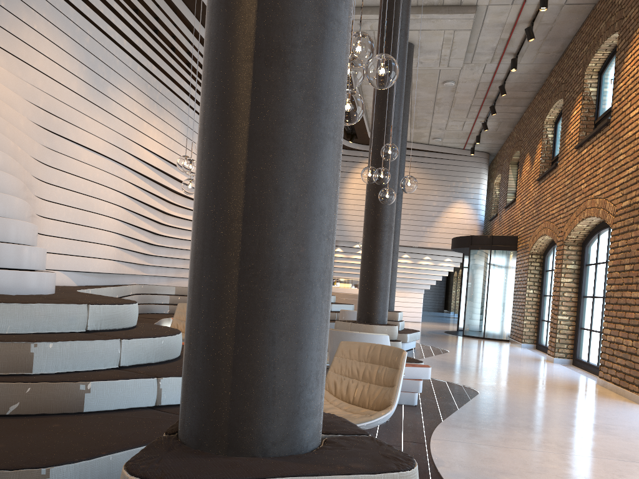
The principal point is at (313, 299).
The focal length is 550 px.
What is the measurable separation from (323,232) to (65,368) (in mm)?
2155

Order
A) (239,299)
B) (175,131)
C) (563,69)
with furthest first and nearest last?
(563,69)
(175,131)
(239,299)

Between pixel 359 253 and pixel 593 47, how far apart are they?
36.5 feet

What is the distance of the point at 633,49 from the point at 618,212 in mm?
2216

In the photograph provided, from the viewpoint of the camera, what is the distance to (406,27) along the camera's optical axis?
653cm

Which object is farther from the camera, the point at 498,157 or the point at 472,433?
the point at 498,157

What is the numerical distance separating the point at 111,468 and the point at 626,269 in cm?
695

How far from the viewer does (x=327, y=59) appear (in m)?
1.31

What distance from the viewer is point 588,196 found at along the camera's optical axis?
891 cm

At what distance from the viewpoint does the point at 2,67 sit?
5.02 m

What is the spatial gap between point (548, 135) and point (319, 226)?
1276cm

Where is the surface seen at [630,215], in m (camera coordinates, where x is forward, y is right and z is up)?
(7.10, 4.10, 1.08)

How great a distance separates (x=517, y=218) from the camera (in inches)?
578

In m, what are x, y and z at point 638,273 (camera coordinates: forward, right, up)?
(6.76, 3.99, 0.31)

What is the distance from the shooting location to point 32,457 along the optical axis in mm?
2131

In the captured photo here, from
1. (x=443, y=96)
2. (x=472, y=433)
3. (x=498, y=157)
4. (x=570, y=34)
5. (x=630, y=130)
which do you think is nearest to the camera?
(x=472, y=433)

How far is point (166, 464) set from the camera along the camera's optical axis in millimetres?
1180

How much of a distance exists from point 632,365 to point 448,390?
7.59ft

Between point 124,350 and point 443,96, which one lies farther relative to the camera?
point 443,96

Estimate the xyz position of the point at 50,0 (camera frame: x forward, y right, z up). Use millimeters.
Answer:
(5585, -2662, 3034)

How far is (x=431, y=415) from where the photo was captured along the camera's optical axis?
5.08 m

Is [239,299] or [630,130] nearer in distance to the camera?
[239,299]

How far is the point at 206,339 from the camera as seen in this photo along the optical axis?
1304 millimetres
